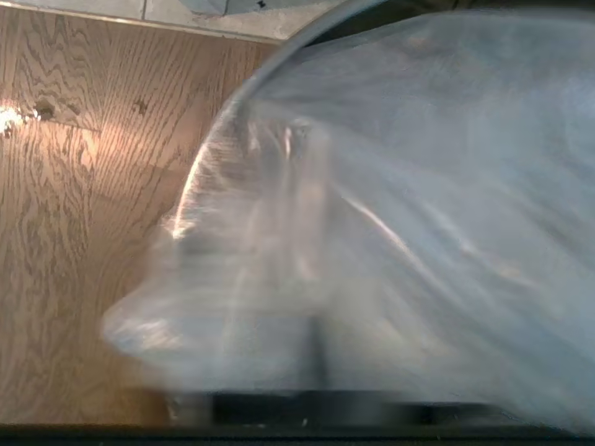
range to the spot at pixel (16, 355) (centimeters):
54
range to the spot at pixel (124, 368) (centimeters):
51
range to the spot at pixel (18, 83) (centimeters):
49
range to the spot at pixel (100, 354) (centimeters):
51
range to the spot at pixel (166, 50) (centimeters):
45
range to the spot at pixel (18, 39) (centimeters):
49
